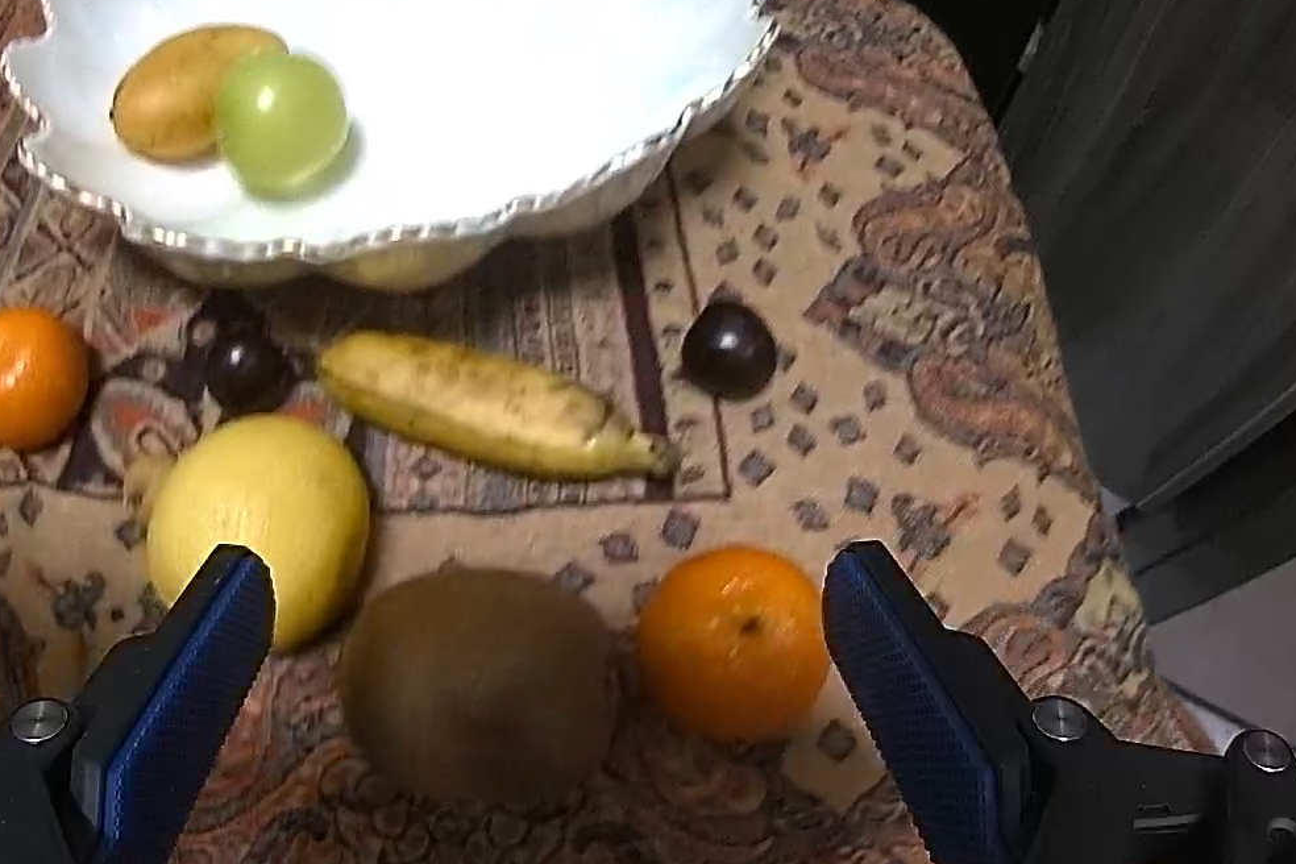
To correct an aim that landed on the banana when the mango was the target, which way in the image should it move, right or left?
left
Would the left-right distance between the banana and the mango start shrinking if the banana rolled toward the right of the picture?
no
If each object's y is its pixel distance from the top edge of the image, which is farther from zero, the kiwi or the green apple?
the kiwi
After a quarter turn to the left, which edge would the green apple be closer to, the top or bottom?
bottom
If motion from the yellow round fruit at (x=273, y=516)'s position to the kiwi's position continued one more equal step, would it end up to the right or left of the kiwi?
right
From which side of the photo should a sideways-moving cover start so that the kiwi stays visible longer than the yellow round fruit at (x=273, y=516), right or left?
left
